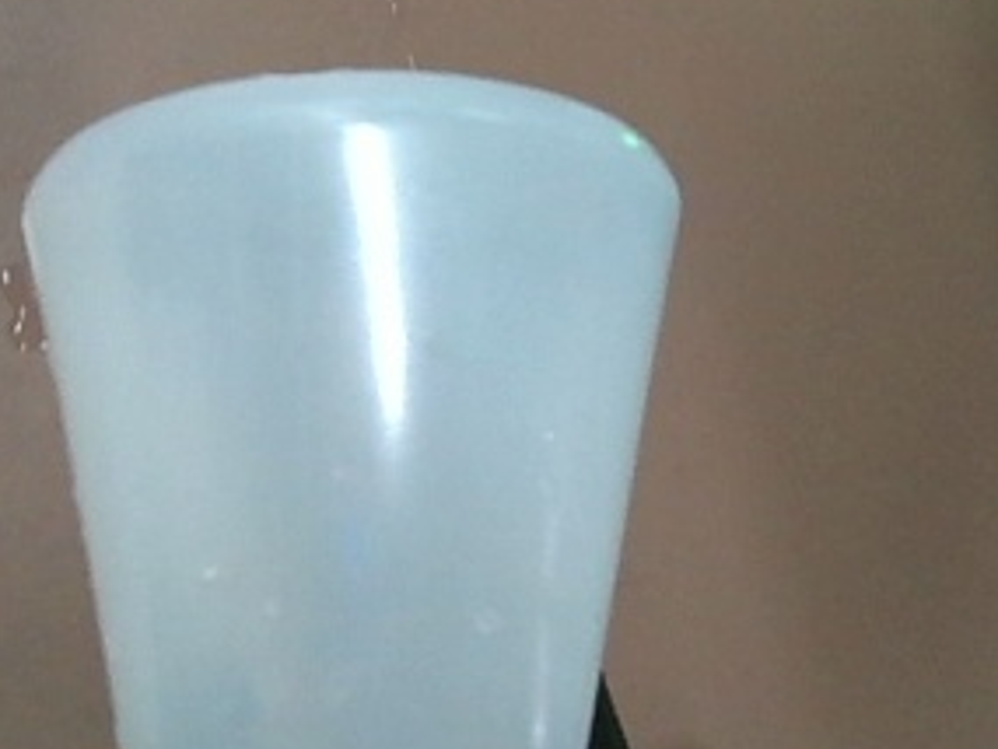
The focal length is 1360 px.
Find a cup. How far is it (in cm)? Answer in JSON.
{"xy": [355, 299], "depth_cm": 12.1}
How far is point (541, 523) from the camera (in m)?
0.126
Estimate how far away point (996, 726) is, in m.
0.531
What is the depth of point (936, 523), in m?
0.528
